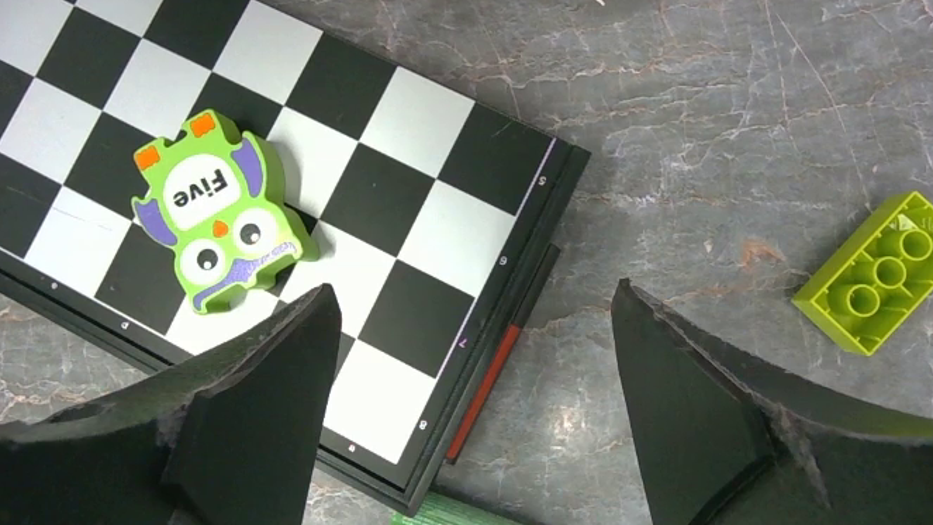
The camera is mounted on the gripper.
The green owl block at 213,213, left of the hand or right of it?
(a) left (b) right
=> a
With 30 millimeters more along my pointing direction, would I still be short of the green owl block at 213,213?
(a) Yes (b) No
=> a
